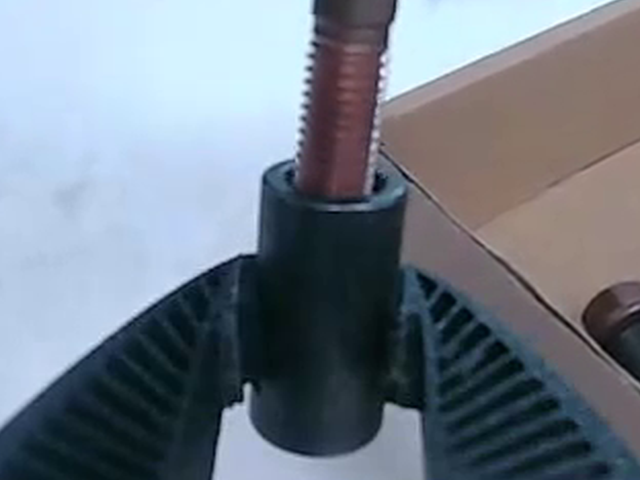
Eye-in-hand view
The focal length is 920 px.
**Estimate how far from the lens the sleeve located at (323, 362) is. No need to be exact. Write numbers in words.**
twelve centimetres

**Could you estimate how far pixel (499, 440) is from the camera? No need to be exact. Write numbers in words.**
nine centimetres

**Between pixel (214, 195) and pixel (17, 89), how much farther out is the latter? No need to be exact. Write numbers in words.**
four centimetres

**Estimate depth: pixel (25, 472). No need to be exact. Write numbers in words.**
nine centimetres

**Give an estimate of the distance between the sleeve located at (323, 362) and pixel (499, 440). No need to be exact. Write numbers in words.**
three centimetres

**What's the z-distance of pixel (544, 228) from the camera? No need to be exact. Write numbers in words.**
twenty-two centimetres

